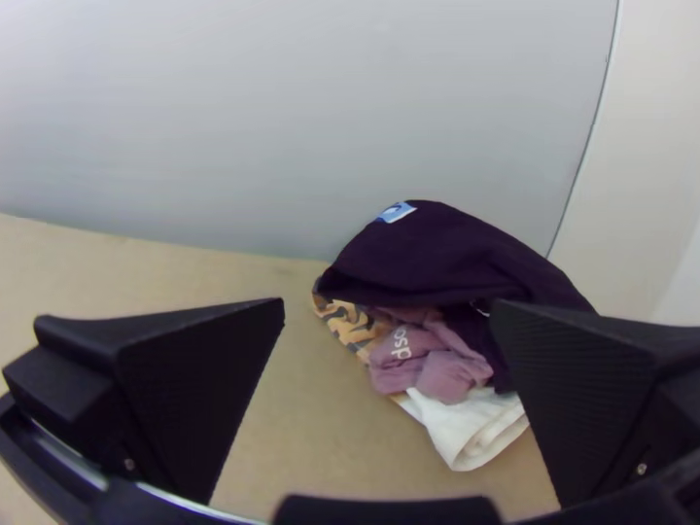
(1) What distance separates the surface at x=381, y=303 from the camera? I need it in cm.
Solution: Maybe 28.1 centimetres.
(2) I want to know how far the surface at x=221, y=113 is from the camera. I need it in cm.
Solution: Estimated at 45.5 centimetres.
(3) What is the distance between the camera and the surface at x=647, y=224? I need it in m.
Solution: The surface at x=647, y=224 sits about 0.528 metres away.
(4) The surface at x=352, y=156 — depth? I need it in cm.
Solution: That's 52.4 centimetres.
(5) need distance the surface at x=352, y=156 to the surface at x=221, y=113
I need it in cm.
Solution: Somewhere around 22.6 centimetres.
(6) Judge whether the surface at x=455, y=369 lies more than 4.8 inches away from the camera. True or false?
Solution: True.
